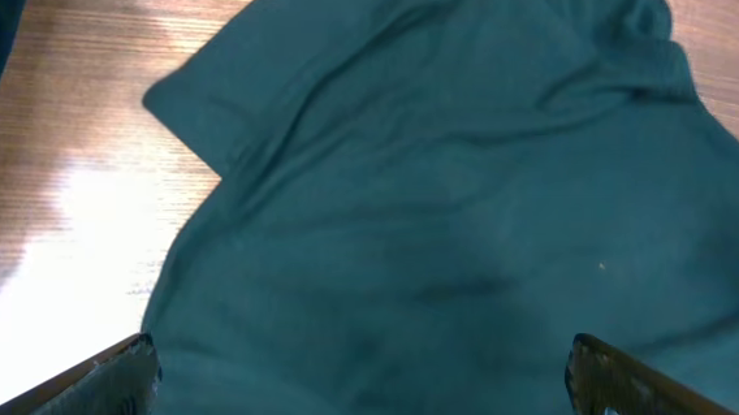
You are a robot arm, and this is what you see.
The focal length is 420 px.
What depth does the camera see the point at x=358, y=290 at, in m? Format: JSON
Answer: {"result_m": 0.279}
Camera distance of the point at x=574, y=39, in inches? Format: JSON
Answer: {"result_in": 14.0}
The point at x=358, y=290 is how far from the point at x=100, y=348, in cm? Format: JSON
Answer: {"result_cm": 15.0}
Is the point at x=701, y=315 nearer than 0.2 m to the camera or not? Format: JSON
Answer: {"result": false}
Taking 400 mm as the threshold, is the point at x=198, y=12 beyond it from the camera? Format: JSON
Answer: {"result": false}
